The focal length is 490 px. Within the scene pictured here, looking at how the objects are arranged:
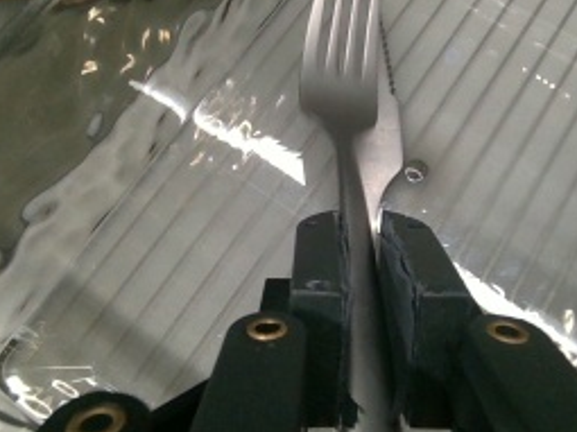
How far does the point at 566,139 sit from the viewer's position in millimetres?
162

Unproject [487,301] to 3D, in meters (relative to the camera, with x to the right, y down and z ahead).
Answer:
(0.062, 0.027, 0.149)

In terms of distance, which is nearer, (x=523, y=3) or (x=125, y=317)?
(x=125, y=317)

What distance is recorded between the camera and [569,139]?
0.162 m

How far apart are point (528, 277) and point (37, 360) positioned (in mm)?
154

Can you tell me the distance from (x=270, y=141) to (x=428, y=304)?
0.106 m

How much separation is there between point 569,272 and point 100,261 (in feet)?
0.486

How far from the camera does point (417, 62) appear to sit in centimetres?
17.2

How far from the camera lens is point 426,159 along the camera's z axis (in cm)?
16.2

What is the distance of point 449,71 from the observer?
0.561 feet

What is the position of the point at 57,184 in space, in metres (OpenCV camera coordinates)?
(-0.075, -0.010, 0.163)

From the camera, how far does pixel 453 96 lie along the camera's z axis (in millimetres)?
168

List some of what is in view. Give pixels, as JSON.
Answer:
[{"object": "metal fork", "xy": [340, 46]}, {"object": "knife", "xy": [394, 159]}]

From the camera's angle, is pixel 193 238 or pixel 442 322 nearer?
pixel 442 322

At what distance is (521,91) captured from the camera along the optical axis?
16.8cm

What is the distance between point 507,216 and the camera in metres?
0.156

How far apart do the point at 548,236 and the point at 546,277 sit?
0.013 m

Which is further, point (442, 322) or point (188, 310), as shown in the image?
point (188, 310)
